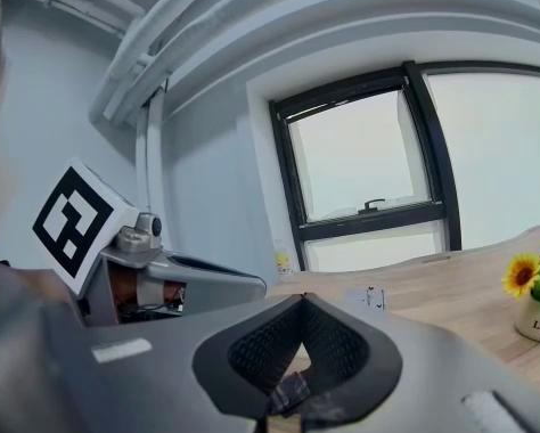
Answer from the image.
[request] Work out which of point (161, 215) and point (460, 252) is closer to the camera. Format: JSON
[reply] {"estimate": "point (460, 252)"}
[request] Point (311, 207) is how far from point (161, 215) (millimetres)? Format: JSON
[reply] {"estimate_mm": 933}
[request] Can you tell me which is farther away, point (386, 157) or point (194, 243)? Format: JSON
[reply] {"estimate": "point (194, 243)"}
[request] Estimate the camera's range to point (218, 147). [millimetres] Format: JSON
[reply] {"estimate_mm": 952}
